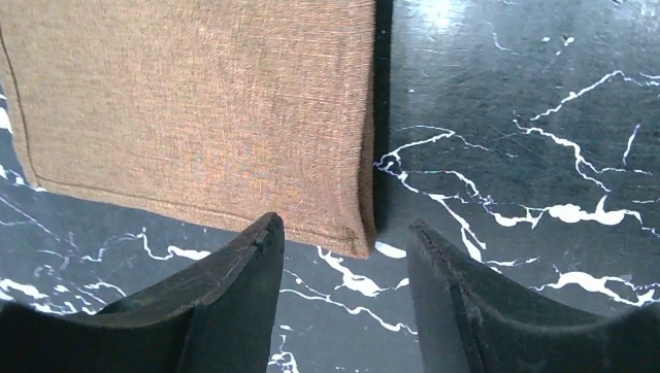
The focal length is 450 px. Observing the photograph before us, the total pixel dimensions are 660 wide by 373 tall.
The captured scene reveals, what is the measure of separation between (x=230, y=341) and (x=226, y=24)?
0.17 m

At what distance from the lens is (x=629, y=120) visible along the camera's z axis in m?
0.17

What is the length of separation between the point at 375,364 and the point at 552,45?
0.634 ft

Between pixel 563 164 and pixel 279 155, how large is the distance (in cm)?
13.3

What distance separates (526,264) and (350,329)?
0.350 ft

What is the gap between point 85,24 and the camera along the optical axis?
25.2 centimetres

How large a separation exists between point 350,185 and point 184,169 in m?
0.11

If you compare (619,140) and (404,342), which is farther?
(404,342)

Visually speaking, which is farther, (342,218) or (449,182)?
(342,218)

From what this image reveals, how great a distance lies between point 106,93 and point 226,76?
0.287 feet

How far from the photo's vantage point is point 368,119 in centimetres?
19.4

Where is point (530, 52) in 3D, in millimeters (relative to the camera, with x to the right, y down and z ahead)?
(81, -54, 174)

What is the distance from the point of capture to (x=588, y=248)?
19.2 cm

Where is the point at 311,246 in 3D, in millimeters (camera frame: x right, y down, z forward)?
(-10, 33, 250)

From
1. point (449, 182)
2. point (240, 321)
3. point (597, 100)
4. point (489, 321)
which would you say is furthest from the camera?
point (449, 182)

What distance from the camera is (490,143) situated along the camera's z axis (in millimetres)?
192

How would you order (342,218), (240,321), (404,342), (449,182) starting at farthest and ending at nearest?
(404,342) → (342,218) → (449,182) → (240,321)

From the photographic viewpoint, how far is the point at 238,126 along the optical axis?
0.23m

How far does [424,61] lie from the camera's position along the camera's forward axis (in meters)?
0.19

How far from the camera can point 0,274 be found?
379 mm

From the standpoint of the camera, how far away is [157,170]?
0.27 meters

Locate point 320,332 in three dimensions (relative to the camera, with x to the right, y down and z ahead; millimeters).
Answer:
(-5, 87, 269)

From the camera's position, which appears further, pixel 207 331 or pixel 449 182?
pixel 449 182
